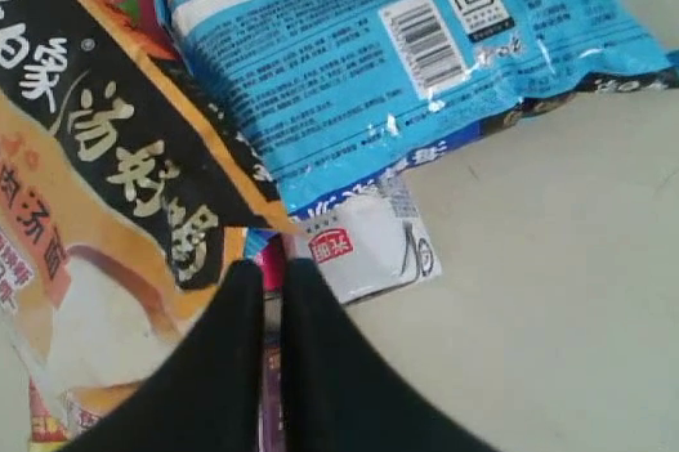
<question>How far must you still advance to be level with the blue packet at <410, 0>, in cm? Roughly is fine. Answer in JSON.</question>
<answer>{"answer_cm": 11}</answer>
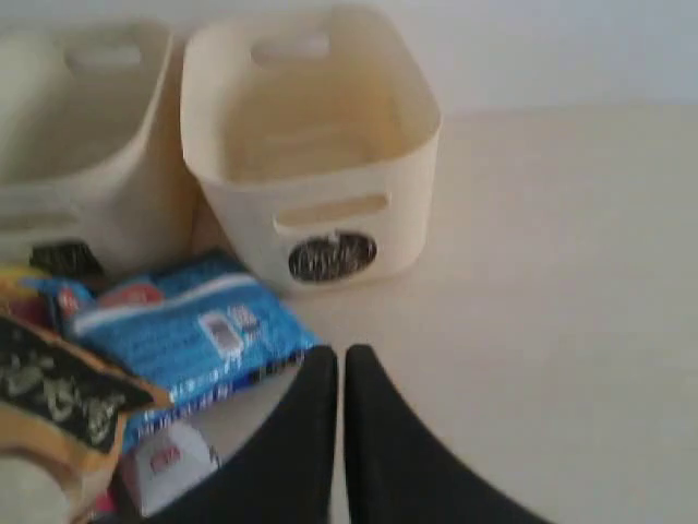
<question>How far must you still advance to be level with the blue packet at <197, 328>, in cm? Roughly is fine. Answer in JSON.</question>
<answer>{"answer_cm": 21}</answer>
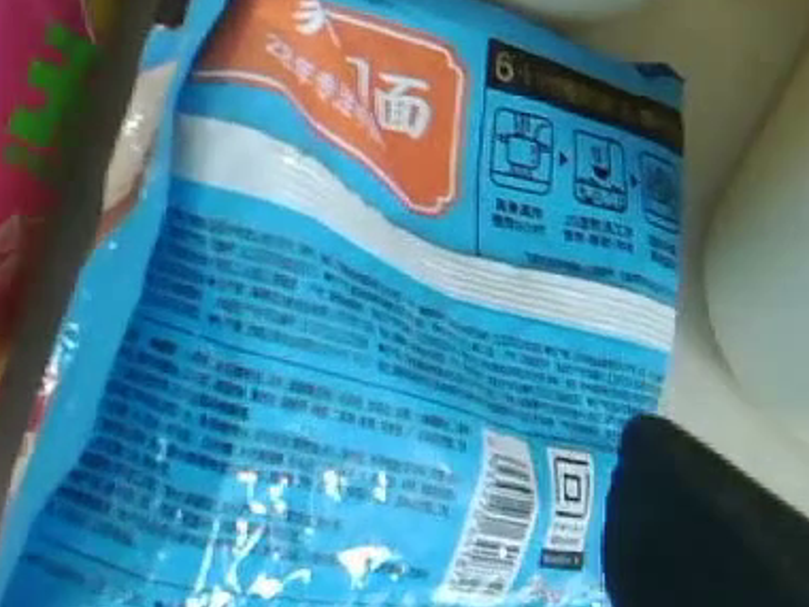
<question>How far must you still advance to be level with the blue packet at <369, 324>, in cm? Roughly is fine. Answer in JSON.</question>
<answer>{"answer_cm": 5}</answer>
